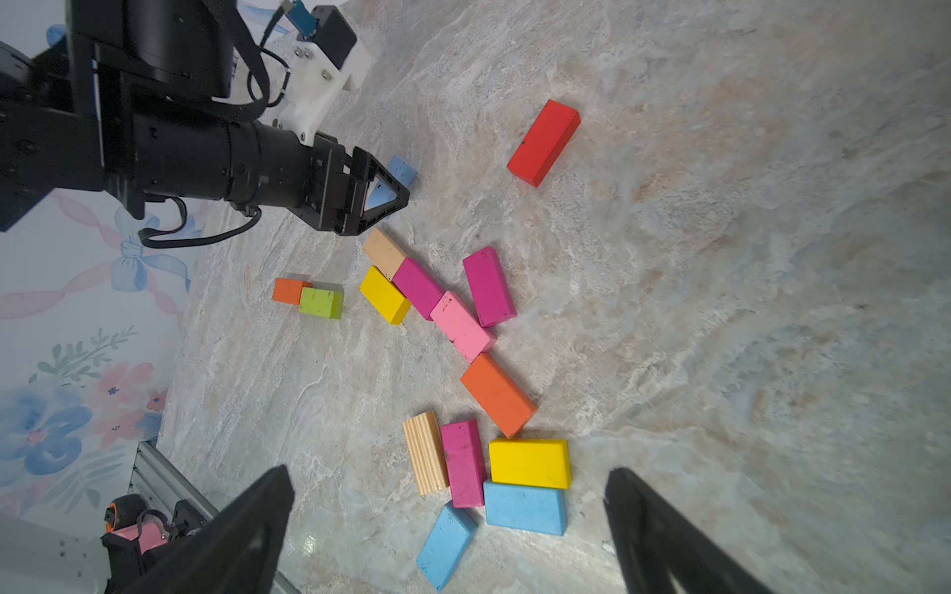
How does the arm need to move the fingertips, in the gripper frame, to reach the light-blue block at (453, 528)?
left by 0.2 cm, then down by 19.1 cm, then forward by 10.2 cm
What's the distance from the claw tips to the orange block at (503, 401)?
17.6 cm
how far do the fingers have to go forward to get to the pink block at (467, 335)
18.4 cm
How much left-right adjustment before the fingers are lined up with the pink block at (467, 335)?
right by 0.9 cm
